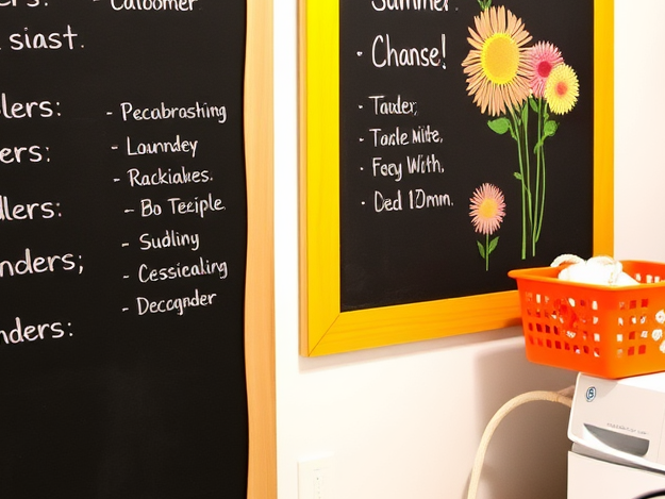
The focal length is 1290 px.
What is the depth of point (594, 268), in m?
2.320
